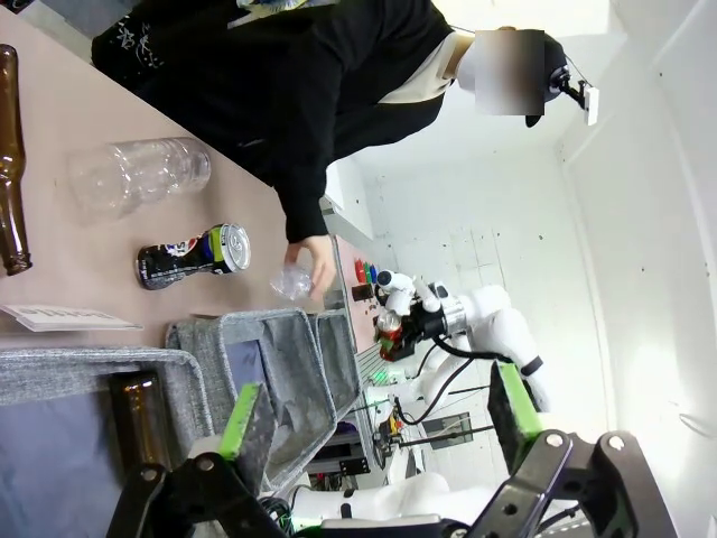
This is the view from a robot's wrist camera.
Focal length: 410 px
[INFO] farther from lens, the spot at pixel (435, 428) or the spot at pixel (466, 268): the spot at pixel (466, 268)
[INFO] the spot at pixel (435, 428) to the spot at pixel (352, 279) dist: 1.1m
[INFO] depth difference (the spot at pixel (370, 407) farther than the spot at pixel (216, 266)): 1.5m
